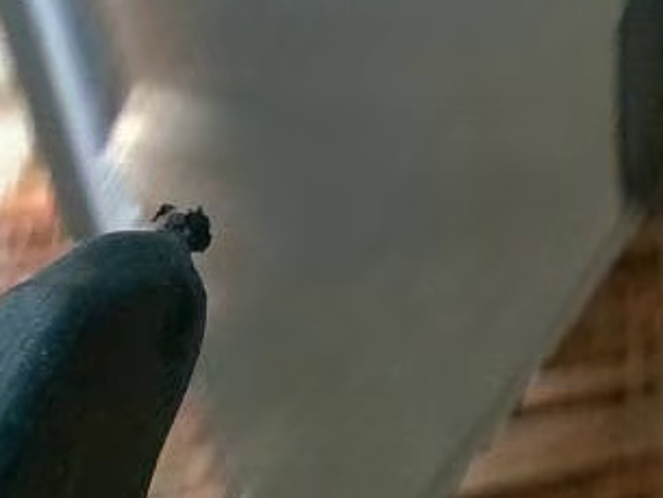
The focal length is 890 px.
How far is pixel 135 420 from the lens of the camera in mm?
87

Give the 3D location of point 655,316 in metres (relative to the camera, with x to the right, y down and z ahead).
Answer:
(0.284, 0.060, 0.758)

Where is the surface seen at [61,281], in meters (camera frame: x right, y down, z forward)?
(-0.024, 0.003, 0.081)

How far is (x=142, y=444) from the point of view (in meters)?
0.09

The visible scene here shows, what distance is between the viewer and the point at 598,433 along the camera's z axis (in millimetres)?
806

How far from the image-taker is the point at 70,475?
0.238 feet

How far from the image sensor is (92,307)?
7.9 cm

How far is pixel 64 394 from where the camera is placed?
0.233 feet

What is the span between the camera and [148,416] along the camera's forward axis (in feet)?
0.30

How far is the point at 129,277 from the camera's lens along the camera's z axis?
0.09 meters

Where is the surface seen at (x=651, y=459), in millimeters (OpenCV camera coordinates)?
(307, 202, 838)

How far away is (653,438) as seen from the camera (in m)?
0.82
